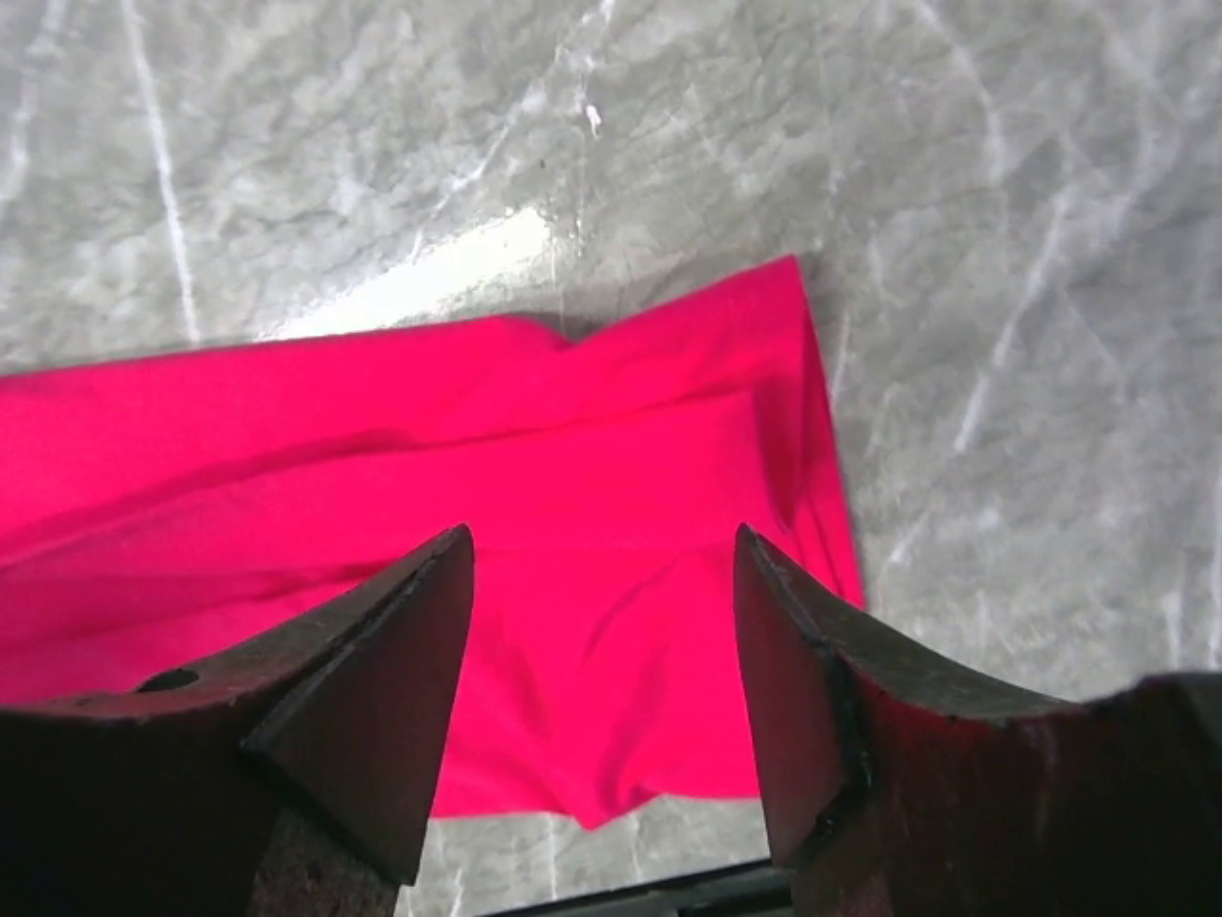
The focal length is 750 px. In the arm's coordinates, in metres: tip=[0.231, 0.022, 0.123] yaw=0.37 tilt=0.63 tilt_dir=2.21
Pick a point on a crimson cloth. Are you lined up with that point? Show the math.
Crimson cloth: at (193, 497)
Spot straight below the gripper: (667, 438)
Gap right in the picture ≈ -0.186 m
Gap up in the picture ≈ -0.035 m
Picture right, in the arm's axes = (cos(yaw), sin(yaw)) = (cos(0.37), sin(0.37)) = (0.932, 0.362)
Picture up, in the arm's axes = (-sin(yaw), cos(yaw)) = (-0.362, 0.932)
Move = gap right × picture right + gap up × picture up = -0.186 × (0.932, 0.362) + (-0.035) × (-0.362, 0.932) = (-0.161, -0.100) m
Target = tip + move = (0.231, 0.022) + (-0.161, -0.100) = (0.070, -0.078) m
Length of the move = √((-0.161)² + (-0.100)²) = 0.190 m
Lined up (within 0.02 m)? 0.190 ≥ 0.02, so no
